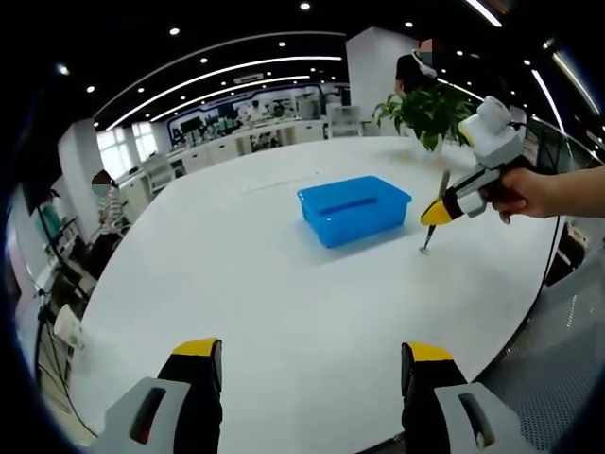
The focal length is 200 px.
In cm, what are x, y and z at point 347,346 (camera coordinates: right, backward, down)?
(3.4, -18.0, 10.0)

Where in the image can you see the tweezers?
(425,237)

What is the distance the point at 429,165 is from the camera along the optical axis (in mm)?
593

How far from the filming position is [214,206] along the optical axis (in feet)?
1.549

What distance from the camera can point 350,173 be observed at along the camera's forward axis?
546 mm

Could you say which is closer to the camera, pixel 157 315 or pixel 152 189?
pixel 157 315

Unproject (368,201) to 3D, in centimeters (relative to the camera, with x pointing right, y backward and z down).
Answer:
(11.3, -39.3, -9.2)

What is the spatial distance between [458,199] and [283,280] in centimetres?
24.6

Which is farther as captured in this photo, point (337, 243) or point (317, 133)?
point (317, 133)

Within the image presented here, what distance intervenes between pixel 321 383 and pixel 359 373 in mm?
37

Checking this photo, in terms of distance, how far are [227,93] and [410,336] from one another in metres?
5.994

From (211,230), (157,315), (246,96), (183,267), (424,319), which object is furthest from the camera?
(246,96)

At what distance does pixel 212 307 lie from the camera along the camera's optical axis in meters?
0.229

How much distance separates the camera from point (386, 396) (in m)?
0.134

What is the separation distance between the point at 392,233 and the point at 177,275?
37.3 cm

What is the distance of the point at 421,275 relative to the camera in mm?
238

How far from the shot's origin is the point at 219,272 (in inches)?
11.01

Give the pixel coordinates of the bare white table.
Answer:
[237, 292]

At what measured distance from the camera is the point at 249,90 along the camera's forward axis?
3.860 meters
